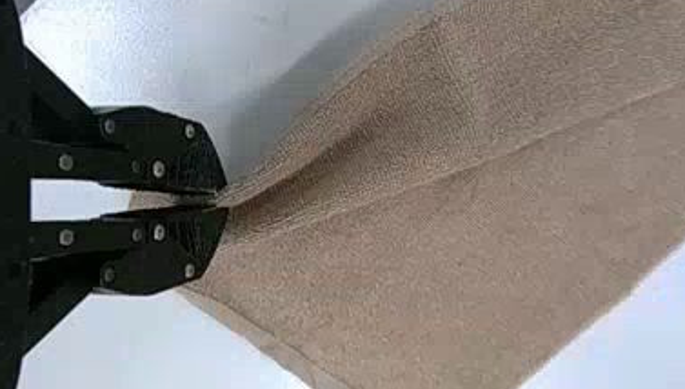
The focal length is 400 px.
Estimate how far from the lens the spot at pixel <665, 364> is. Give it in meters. approx. 0.314 meters
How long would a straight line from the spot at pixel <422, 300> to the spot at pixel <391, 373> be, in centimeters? approx. 5.6 centimeters
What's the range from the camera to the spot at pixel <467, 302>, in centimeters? approx. 26.8 centimeters
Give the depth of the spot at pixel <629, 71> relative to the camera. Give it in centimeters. approx. 22.7 centimeters
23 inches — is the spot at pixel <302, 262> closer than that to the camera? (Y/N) Y
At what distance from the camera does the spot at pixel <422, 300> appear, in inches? approx. 10.4 inches
